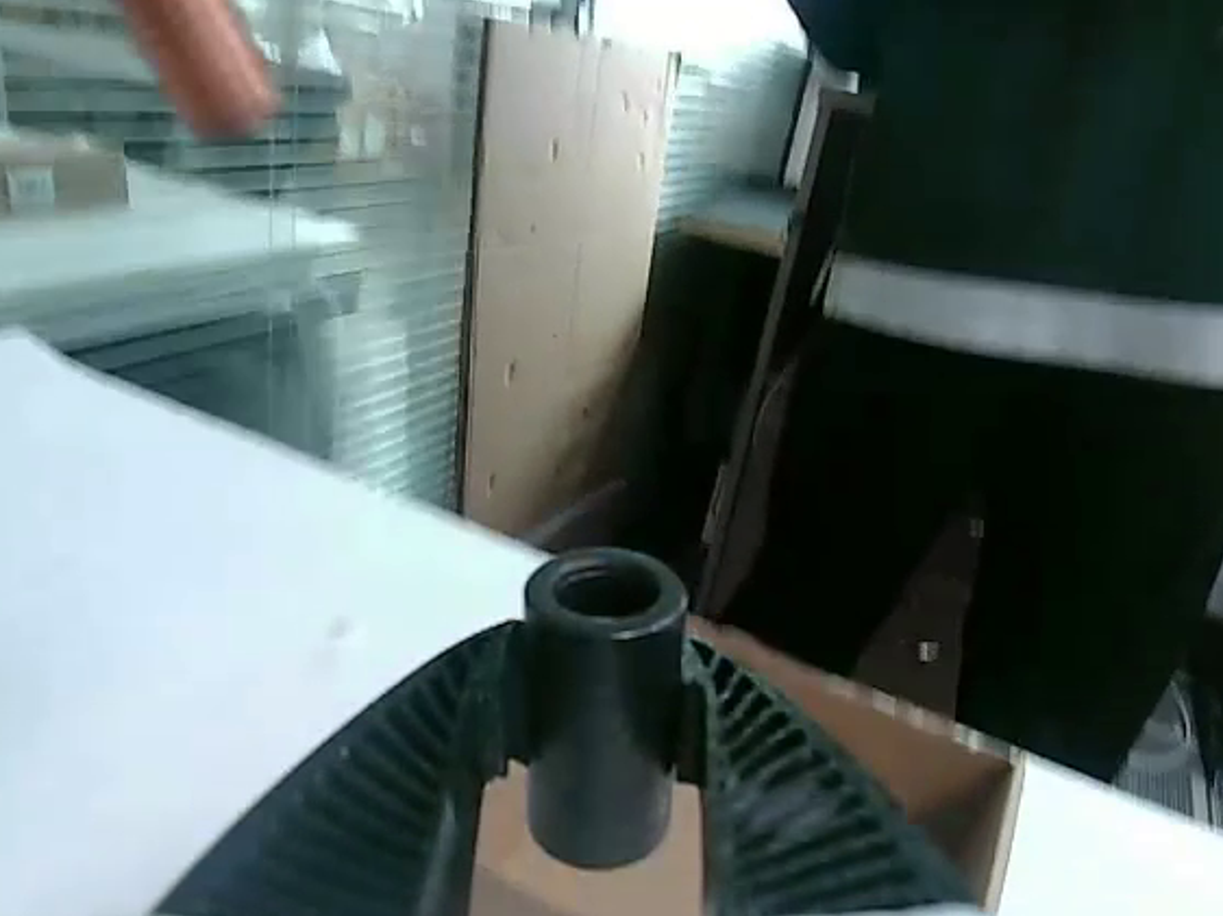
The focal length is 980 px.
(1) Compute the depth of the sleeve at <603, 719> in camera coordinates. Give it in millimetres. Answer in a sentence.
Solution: The depth of the sleeve at <603, 719> is 122 millimetres.
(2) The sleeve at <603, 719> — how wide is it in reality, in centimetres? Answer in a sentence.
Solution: The sleeve at <603, 719> has a width of 2.0 centimetres.
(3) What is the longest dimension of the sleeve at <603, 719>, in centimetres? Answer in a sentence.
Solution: The object referred to as the sleeve at <603, 719> is roughly 4.3 centimetres long.
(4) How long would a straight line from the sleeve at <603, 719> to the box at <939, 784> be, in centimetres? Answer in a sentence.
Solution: The 3D distance between the sleeve at <603, 719> and the box at <939, 784> comes to 28.1 centimetres.
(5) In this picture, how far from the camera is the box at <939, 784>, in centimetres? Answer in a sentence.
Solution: The estimated depth of the box at <939, 784> from the camera is 36.6 centimetres.
